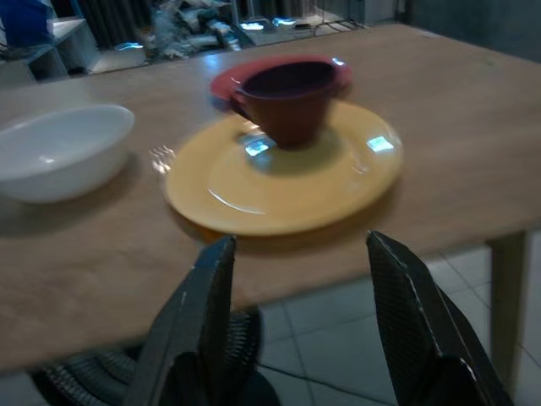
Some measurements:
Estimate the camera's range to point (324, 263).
approximately 9.4 inches
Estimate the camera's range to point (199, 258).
approximately 3.7 inches
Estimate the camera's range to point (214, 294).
approximately 3.1 inches
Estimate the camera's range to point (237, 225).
approximately 10.6 inches
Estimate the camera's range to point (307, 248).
approximately 9.9 inches
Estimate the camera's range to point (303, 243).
approximately 10.1 inches
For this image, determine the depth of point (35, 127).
approximately 14.9 inches
